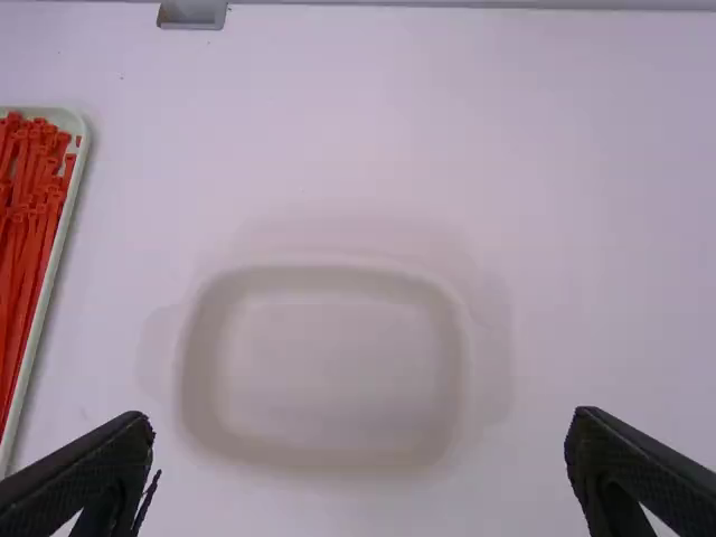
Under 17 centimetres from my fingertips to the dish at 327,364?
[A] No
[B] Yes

A

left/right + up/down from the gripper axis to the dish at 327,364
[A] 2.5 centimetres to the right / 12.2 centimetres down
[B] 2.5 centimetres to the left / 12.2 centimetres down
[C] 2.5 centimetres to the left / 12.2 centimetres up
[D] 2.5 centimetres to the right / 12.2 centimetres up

B

